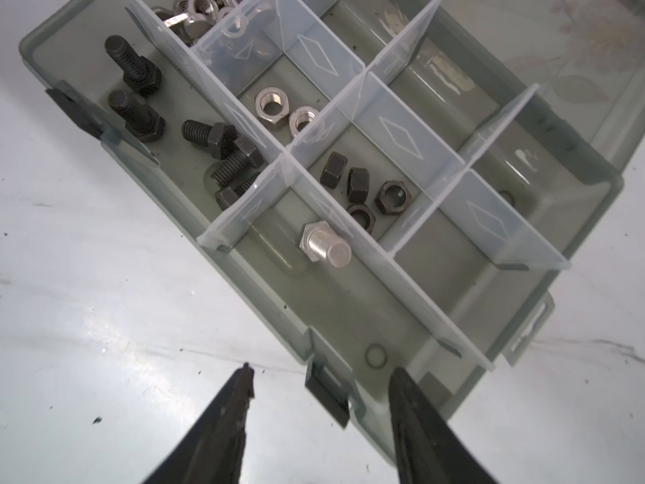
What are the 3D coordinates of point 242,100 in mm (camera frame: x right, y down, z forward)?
(-60, -98, 195)

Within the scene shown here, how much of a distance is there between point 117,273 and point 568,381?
31.9 cm

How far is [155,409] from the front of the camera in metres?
0.18

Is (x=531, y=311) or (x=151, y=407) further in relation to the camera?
(x=151, y=407)

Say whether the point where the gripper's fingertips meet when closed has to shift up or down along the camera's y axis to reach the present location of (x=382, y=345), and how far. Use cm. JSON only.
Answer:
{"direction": "down", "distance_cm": 1.9}

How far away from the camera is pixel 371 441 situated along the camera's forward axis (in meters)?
0.14

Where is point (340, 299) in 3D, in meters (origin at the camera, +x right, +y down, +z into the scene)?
(0.012, 0.037, 0.189)

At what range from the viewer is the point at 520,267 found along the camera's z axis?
171mm

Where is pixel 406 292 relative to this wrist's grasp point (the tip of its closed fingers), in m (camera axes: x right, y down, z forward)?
(0.050, -0.019, 0.060)

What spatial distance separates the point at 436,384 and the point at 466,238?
9.4 centimetres

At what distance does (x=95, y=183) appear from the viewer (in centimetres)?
18.7

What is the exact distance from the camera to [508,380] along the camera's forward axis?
7.64 inches

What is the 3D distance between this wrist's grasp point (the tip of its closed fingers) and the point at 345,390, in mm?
52

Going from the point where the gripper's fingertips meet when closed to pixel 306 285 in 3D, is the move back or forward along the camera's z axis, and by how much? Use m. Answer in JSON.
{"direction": "forward", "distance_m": 0.092}

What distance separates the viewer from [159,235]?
187 millimetres

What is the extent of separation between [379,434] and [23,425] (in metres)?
0.22

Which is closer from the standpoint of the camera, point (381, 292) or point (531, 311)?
point (531, 311)

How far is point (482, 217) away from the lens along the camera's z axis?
166mm

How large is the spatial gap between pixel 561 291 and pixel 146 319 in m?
0.29

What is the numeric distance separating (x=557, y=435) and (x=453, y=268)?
12.5cm

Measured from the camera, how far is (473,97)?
18.5 cm

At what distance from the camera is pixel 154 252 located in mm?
186

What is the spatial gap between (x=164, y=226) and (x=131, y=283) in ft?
0.14

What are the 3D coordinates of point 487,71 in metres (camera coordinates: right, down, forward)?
(0.103, -0.099, 0.165)

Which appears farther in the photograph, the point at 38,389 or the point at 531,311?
the point at 38,389
